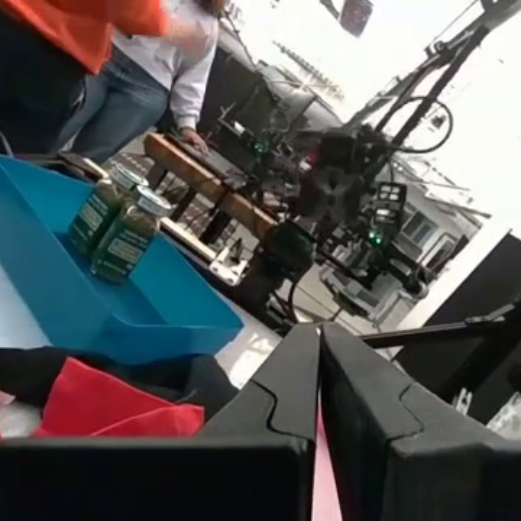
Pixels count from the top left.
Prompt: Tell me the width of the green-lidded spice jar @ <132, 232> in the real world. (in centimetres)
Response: 4.7 centimetres

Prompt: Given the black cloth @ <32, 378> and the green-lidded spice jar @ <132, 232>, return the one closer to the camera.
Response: The black cloth

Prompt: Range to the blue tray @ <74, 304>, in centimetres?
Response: 37.0 centimetres

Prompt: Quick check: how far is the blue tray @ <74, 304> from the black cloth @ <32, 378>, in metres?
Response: 0.073 metres

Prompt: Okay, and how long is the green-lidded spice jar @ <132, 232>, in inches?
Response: 4.5 inches

